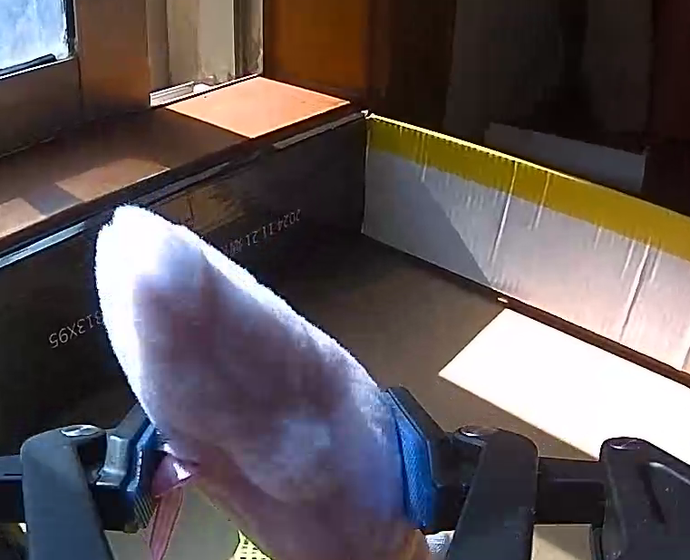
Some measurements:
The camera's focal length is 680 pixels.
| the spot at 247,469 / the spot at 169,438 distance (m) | 0.014 |
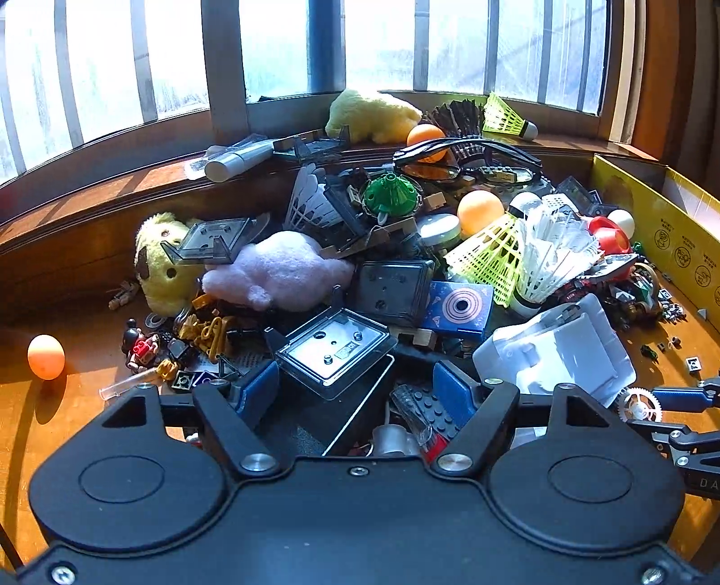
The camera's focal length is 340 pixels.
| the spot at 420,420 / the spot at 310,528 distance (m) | 0.145 |
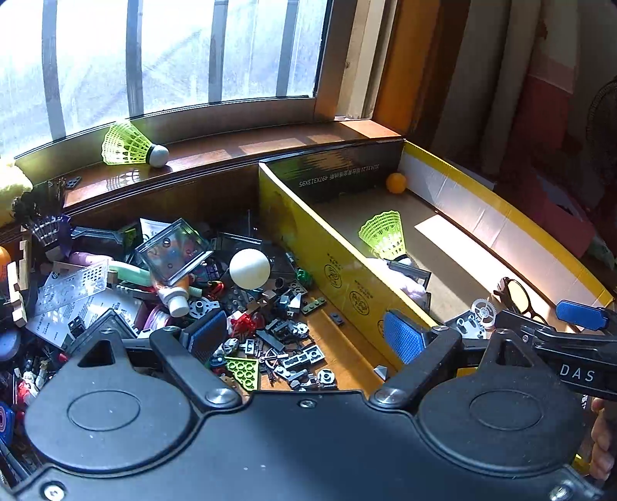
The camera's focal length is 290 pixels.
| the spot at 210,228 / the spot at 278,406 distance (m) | 0.319 |
